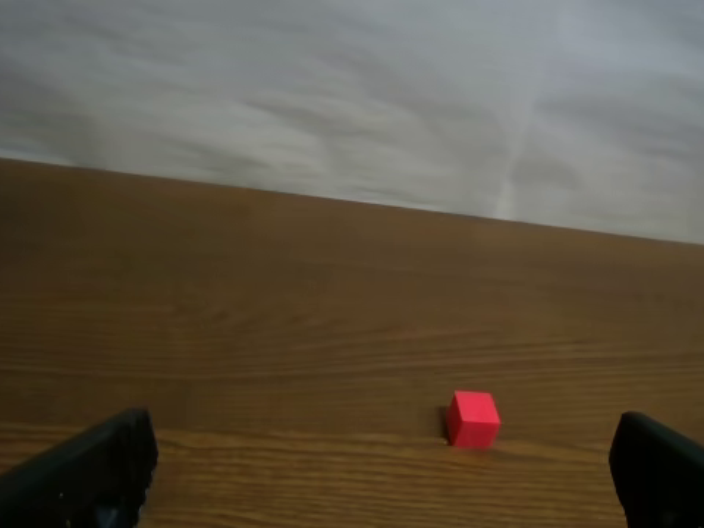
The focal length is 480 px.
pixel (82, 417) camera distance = 297 mm
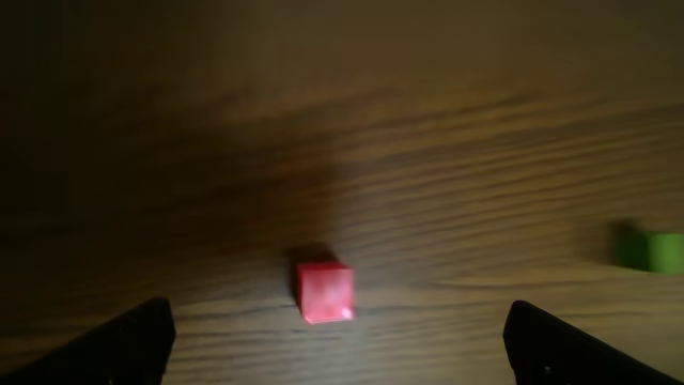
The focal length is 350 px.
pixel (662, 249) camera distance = 222 mm
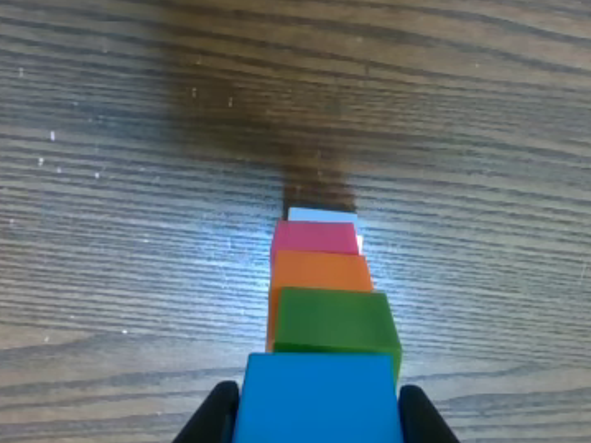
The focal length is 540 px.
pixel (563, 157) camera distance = 195 mm
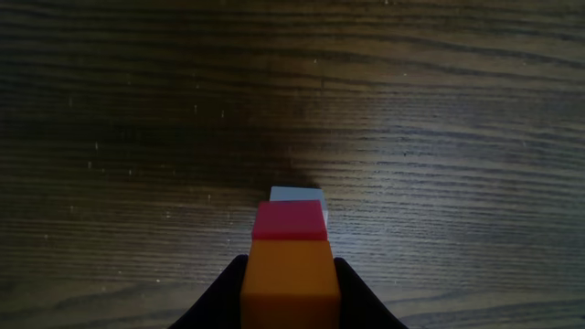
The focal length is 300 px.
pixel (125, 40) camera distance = 133 mm
